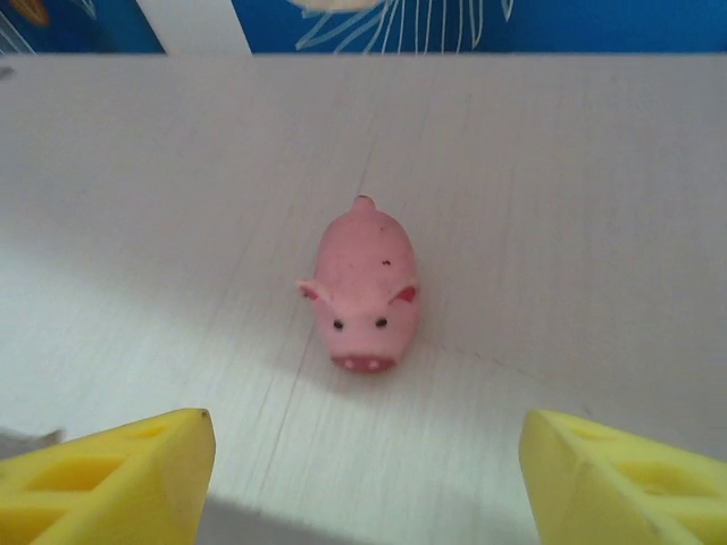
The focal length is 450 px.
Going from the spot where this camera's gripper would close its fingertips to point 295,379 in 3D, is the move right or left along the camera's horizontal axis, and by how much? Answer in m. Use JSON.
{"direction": "left", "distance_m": 0.021}

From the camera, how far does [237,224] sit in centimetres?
17.1

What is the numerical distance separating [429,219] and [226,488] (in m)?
0.105

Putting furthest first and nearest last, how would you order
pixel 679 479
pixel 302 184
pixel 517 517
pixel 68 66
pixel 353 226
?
1. pixel 68 66
2. pixel 302 184
3. pixel 353 226
4. pixel 517 517
5. pixel 679 479

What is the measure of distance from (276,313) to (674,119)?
16.0 cm

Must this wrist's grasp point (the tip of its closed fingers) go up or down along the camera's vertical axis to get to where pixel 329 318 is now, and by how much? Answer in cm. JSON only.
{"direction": "up", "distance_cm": 2.1}

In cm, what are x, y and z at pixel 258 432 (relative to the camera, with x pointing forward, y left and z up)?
(12.7, 2.9, -4.6)

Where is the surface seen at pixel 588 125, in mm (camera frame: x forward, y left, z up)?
(168, -87, 56)

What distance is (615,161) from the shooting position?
157mm

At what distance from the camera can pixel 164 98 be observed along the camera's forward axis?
0.225m

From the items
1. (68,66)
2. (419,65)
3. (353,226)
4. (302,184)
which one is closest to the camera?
(353,226)

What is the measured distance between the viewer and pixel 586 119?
0.558 feet

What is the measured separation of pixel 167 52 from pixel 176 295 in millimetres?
459

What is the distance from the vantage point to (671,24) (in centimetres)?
29.3

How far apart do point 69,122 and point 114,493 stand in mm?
230

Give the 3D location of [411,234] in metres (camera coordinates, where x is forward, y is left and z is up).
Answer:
(0.155, -0.017, 0.013)

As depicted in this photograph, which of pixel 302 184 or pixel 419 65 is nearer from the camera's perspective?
pixel 302 184

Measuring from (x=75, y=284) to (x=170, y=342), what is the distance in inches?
2.10

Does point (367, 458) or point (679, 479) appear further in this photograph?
point (367, 458)

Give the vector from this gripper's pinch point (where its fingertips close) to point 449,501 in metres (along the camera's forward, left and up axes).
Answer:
(0.016, -0.020, -0.023)

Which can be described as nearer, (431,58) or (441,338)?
(441,338)

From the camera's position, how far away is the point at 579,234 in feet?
0.473

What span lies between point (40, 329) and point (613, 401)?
0.616 ft

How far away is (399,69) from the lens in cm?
20.5

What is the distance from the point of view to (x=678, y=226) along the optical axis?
0.140m

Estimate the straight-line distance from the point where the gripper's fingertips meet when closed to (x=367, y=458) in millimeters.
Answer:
29

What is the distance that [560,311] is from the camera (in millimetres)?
131
